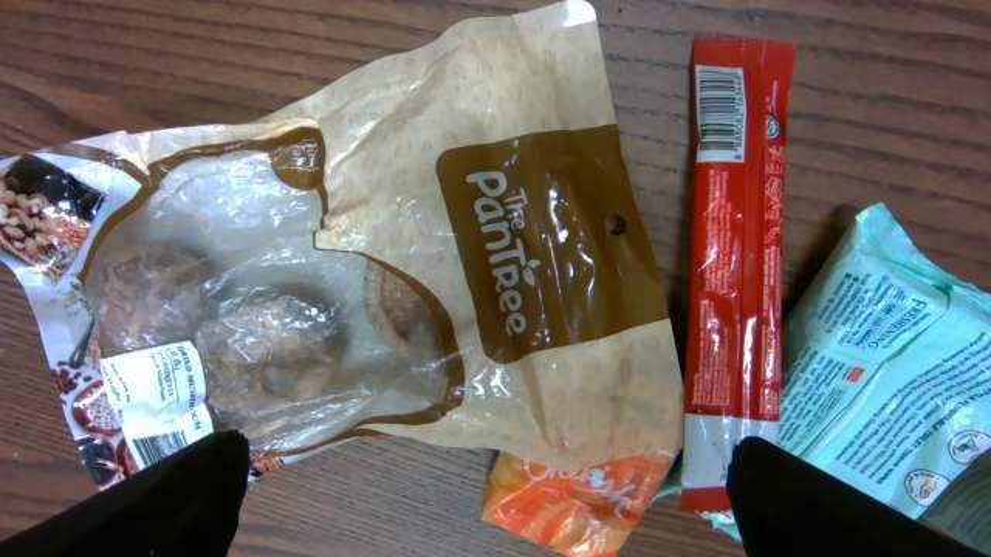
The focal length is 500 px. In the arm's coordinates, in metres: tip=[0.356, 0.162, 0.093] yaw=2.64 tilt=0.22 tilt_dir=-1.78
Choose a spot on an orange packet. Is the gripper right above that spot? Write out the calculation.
Orange packet: at (573, 498)
Where the gripper would land: (505, 340)
Offset right in the picture ≈ 0.025 m
Offset up in the picture ≈ -0.060 m
Picture right, in the arm's axes = (cos(yaw), sin(yaw)) = (cos(2.64), sin(2.64)) = (-0.877, 0.481)
Picture up, in the arm's axes = (-sin(yaw), cos(yaw)) = (-0.481, -0.877)
Move = offset right * picture right + offset up * picture up = 0.025 * (-0.877, 0.481) + (-0.060) * (-0.481, -0.877) = (0.007, 0.065) m
New position = tip + move = (0.356, 0.162) + (0.007, 0.065) = (0.363, 0.227) m
Distance to move = sqrt(0.007^2 + 0.065^2) = 0.065 m
Lined up (within 0.02 m)? 0.065 >= 0.02, so no
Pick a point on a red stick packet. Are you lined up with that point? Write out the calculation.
Red stick packet: at (736, 263)
Where the gripper would land: (505, 340)
Offset right in the picture ≈ 0.073 m
Offset up in the picture ≈ 0.024 m
Picture right, in the arm's axes = (cos(yaw), sin(yaw)) = (cos(2.64), sin(2.64)) = (-0.877, 0.481)
Picture up, in the arm's axes = (-sin(yaw), cos(yaw)) = (-0.481, -0.877)
Move = offset right * picture right + offset up * picture up = 0.073 * (-0.877, 0.481) + 0.024 * (-0.481, -0.877) = (-0.076, 0.014) m
New position = tip + move = (0.356, 0.162) + (-0.076, 0.014) = (0.280, 0.176) m
Distance to move = sqrt((-0.076)^2 + 0.014^2) = 0.077 m
Lined up (within 0.02 m)? 0.077 >= 0.02, so no
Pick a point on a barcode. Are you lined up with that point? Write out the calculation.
Barcode: at (720, 115)
Where the gripper would land: (505, 340)
Offset right in the picture ≈ 0.068 m
Offset up in the picture ≈ 0.072 m
Picture right, in the arm's axes = (cos(yaw), sin(yaw)) = (cos(2.64), sin(2.64)) = (-0.877, 0.481)
Picture up, in the arm's axes = (-sin(yaw), cos(yaw)) = (-0.481, -0.877)
Move = offset right * picture right + offset up * picture up = 0.068 * (-0.877, 0.481) + 0.072 * (-0.481, -0.877) = (-0.094, -0.030) m
New position = tip + move = (0.356, 0.162) + (-0.094, -0.030) = (0.262, 0.132) m
Distance to move = sqrt((-0.094)^2 + (-0.030)^2) = 0.099 m
Lined up (within 0.02 m)? 0.099 >= 0.02, so no
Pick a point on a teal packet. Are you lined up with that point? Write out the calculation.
Teal packet: at (891, 389)
Where the gripper would land: (505, 340)
Offset right in the picture ≈ 0.124 m
Offset up in the picture ≈ -0.013 m
Picture right, in the arm's axes = (cos(yaw), sin(yaw)) = (cos(2.64), sin(2.64)) = (-0.877, 0.481)
Picture up, in the arm's axes = (-sin(yaw), cos(yaw)) = (-0.481, -0.877)
Move = offset right * picture right + offset up * picture up = 0.124 * (-0.877, 0.481) + (-0.013) * (-0.481, -0.877) = (-0.102, 0.071) m
New position = tip + move = (0.356, 0.162) + (-0.102, 0.071) = (0.254, 0.233) m
Distance to move = sqrt((-0.102)^2 + 0.071^2) = 0.124 m
Lined up (within 0.02 m)? 0.124 >= 0.02, so no
